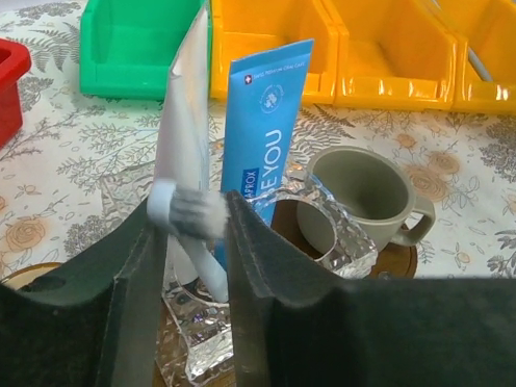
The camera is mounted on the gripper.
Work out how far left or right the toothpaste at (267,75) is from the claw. It's 29 mm to the right.
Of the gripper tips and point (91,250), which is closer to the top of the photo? The gripper tips are closer to the top edge than point (91,250).
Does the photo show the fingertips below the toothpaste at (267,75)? Yes.
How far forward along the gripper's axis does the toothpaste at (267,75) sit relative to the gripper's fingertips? About 60 mm along the axis.
